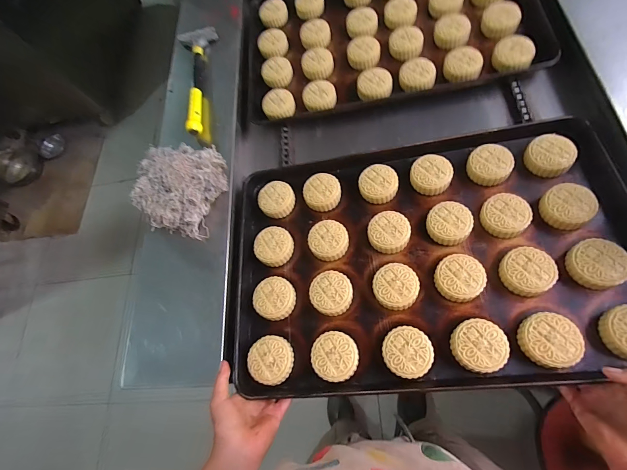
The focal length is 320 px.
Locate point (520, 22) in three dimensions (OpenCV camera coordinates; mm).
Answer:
(407, -420, 629)

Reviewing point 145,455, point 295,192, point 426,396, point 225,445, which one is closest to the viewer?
point 225,445

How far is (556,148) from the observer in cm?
50.6

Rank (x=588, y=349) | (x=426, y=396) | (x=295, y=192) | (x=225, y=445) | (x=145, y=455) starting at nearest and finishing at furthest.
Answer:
(x=225, y=445) → (x=588, y=349) → (x=295, y=192) → (x=426, y=396) → (x=145, y=455)

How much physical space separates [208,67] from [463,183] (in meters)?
0.630

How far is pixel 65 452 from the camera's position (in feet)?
4.568

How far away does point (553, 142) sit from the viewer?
510 millimetres

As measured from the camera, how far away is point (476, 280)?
455mm

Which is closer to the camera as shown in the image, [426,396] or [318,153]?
[318,153]

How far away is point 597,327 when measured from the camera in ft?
1.386

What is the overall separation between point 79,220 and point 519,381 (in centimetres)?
241.5

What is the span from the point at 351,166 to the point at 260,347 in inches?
14.13

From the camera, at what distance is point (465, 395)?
4.821 feet

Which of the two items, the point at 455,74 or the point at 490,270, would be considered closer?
the point at 490,270

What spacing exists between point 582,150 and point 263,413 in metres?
0.624

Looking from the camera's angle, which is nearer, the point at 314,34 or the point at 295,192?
the point at 295,192

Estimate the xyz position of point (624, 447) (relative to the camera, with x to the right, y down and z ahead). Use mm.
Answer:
(322, 221, 331)

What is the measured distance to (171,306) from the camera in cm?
55.1

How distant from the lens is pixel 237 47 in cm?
76.5

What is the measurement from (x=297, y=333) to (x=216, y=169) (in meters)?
0.342

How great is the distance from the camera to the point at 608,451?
341 mm

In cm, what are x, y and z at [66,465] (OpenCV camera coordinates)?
(-106.3, 99.0, 137.3)

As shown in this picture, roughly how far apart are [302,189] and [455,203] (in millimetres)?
261
